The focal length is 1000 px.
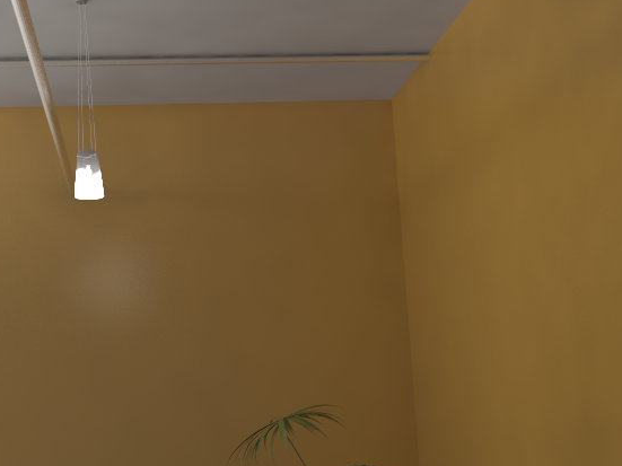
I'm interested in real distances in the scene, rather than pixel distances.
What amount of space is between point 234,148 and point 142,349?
71.7 inches

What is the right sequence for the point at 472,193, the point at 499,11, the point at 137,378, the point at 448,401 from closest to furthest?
1. the point at 499,11
2. the point at 472,193
3. the point at 448,401
4. the point at 137,378

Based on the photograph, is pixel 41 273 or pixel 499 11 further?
pixel 41 273

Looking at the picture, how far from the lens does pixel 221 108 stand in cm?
836

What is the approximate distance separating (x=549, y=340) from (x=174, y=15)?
3.11 m

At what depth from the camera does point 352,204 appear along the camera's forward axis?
8404 millimetres

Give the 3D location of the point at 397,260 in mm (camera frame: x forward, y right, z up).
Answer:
(8380, 720, -228)

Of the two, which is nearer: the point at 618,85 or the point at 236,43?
the point at 618,85

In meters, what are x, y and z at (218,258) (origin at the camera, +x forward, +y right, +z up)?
(8.13, -0.75, -0.21)

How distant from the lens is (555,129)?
541 cm

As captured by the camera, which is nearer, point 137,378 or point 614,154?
point 614,154

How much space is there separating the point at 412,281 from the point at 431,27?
211 centimetres

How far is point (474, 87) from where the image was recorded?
21.7 ft

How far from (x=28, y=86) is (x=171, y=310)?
2057 mm

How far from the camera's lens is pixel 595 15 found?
16.2ft

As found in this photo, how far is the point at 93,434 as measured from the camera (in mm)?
7695

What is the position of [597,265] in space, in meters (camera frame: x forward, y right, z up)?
(4.97, 1.40, -0.16)

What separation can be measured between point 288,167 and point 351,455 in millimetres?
2418

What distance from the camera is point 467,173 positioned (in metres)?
6.78

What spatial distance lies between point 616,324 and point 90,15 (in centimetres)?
374

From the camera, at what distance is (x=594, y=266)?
5003 millimetres

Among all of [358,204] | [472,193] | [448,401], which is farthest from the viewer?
[358,204]

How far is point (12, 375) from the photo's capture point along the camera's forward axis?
7679 millimetres
